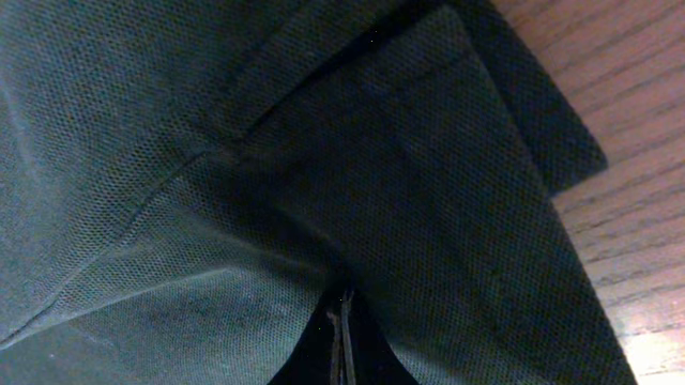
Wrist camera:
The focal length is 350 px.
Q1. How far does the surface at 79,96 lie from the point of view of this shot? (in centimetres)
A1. Approximately 7.4 centimetres.

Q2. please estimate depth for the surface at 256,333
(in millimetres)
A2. Approximately 98 millimetres.

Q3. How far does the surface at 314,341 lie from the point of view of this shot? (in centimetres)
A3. Approximately 6.8 centimetres.

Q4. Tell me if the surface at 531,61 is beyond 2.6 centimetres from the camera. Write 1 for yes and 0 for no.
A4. 1

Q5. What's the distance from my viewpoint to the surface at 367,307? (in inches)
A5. Approximately 3.4 inches.

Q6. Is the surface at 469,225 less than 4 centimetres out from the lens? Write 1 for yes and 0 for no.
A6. 0

